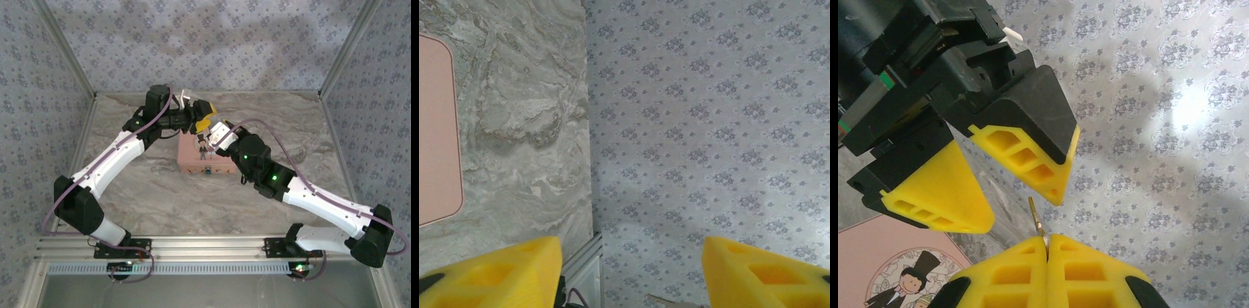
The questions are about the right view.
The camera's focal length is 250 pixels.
depth at pixel <1008, 192>:
67.1 cm
foreground pick, pixel <880, 75> vs pixel <1094, 63>:
pixel <880, 75>
nearest pick (pixel <1091, 295>, pixel <1157, 140>):
pixel <1091, 295>
depth reading for pixel <897, 144>:
12.9 cm
depth at pixel <1213, 257>:
53.4 cm
true distance pixel <880, 75> to pixel <1091, 295>:
9.4 cm
